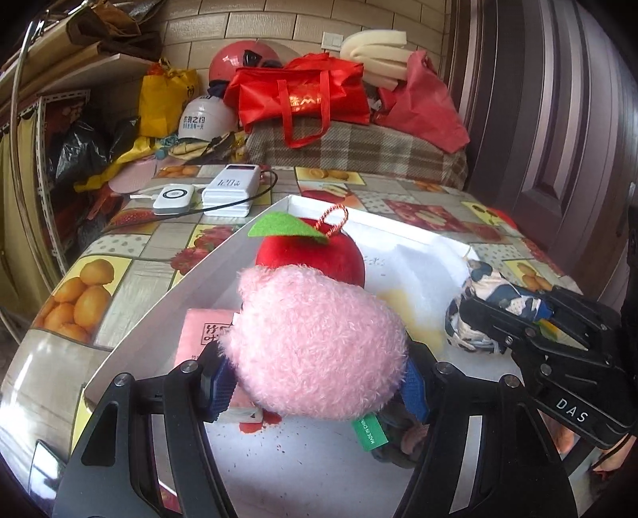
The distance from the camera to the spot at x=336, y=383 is 74 millimetres.
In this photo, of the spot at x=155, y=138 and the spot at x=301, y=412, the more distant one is the spot at x=155, y=138.
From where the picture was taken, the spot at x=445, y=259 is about 263 millimetres away.
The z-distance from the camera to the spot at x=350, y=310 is 87 millimetres.
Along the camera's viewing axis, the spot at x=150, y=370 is 121 millimetres out.
